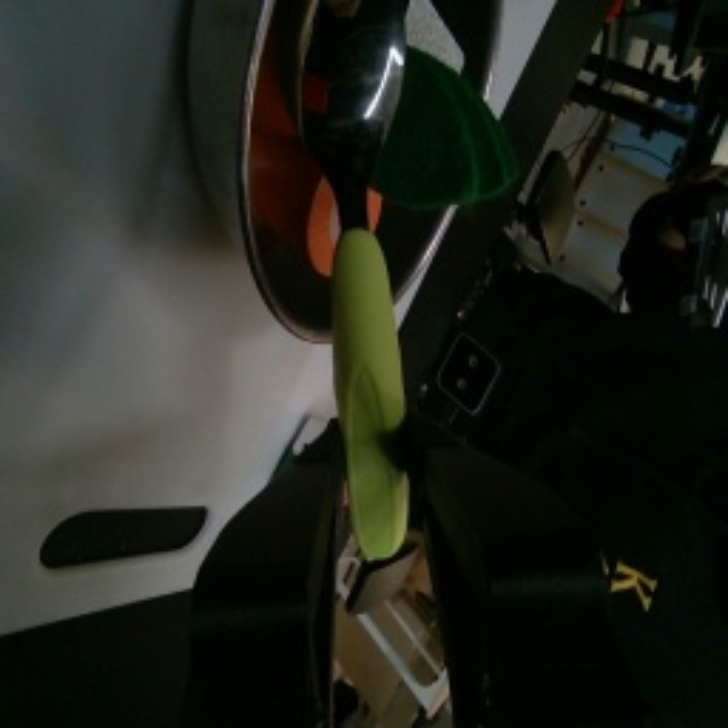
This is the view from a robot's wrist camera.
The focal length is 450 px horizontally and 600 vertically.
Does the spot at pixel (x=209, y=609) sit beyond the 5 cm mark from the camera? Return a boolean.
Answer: True
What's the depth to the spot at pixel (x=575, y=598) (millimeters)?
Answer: 72
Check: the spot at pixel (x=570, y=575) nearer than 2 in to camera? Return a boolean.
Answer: False
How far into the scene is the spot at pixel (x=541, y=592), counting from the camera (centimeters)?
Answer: 7.1
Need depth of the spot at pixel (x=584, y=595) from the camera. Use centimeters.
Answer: 7.2
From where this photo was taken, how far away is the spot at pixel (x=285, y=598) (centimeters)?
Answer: 7.0
